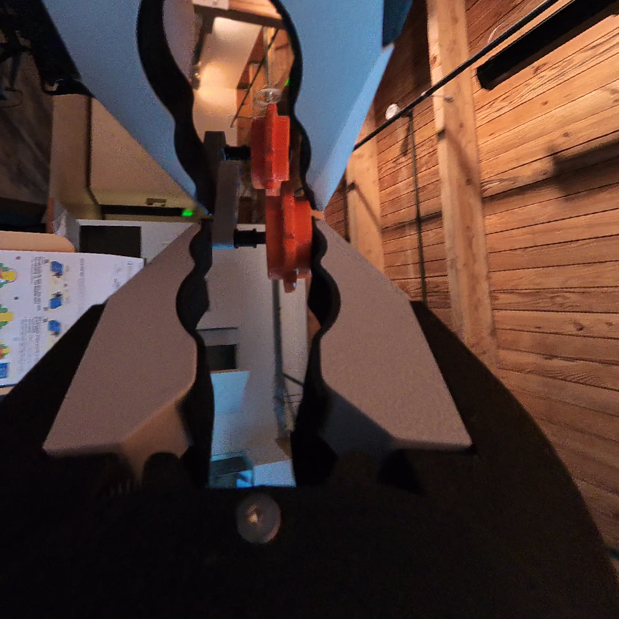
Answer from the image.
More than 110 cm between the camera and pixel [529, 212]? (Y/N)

Y

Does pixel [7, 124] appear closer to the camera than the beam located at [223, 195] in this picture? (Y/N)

N

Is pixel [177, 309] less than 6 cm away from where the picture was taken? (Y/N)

N

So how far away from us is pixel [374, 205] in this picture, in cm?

376.7 cm

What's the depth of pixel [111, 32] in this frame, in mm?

71 mm

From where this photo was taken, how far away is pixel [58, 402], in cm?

6.7 cm

